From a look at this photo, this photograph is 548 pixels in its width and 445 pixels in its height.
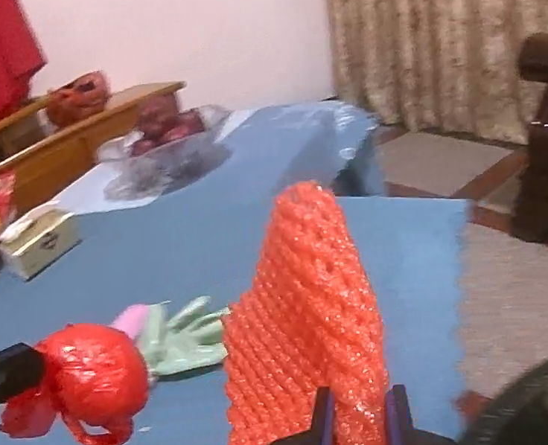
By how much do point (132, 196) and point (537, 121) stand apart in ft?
3.573

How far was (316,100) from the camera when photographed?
267.0 centimetres

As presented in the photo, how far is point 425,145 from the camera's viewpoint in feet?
7.165

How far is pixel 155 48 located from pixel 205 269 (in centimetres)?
171.4

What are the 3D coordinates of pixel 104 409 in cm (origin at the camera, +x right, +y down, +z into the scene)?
(-8.1, 8.1, 18.7)

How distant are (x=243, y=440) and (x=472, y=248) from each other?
4.367ft

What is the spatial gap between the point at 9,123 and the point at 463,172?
1.727 metres

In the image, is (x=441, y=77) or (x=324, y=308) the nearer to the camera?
(x=324, y=308)

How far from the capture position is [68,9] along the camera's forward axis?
5.268 feet

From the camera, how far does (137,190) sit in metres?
0.856

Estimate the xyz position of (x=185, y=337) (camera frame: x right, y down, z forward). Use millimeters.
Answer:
(-80, 98, 389)

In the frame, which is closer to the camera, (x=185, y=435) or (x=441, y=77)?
(x=185, y=435)

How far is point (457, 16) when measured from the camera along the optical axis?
77.48 inches

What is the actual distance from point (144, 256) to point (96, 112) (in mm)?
1120

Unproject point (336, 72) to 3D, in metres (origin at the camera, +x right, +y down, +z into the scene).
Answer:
(0.352, -0.928, 2.696)

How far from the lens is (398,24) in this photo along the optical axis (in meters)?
2.236

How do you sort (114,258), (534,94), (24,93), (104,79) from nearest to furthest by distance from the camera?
(114,258), (24,93), (104,79), (534,94)

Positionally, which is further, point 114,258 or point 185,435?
point 114,258

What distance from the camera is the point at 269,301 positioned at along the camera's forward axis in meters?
0.155

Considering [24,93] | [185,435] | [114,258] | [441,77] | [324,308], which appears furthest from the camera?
[441,77]

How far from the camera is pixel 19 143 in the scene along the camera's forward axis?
1.421 m

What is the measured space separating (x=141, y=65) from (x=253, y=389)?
2.022 m

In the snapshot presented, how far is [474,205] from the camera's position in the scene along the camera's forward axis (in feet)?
5.027
